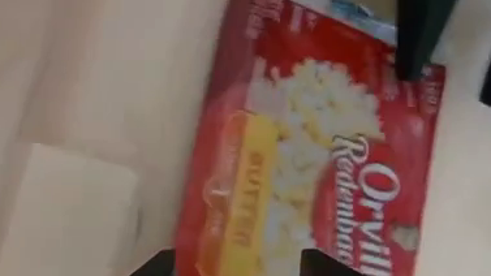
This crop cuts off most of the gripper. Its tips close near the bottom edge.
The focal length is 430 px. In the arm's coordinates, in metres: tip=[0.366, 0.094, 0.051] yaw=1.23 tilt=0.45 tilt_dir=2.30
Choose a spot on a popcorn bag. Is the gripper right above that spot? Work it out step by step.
Popcorn bag: pixel (309, 168)
Where the gripper would land: (210, 247)
Gap right in the picture ≈ 0.040 m
Gap up in the picture ≈ 0.028 m
Picture right, in the arm's axes = (cos(yaw), sin(yaw)) = (cos(1.23), sin(1.23)) = (0.334, 0.942)
Picture up, in the arm's axes = (-sin(yaw), cos(yaw)) = (-0.942, 0.334)
Move = gap right × picture right + gap up × picture up = 0.040 × (0.334, 0.942) + 0.028 × (-0.942, 0.334) = (-0.013, 0.047) m
New position = tip + move = (0.366, 0.094) + (-0.013, 0.047) = (0.353, 0.141) m
Distance to move = √((-0.013)² + 0.047²) = 0.049 m
Lined up (within 0.02 m)? 0.049 ≥ 0.02, so no
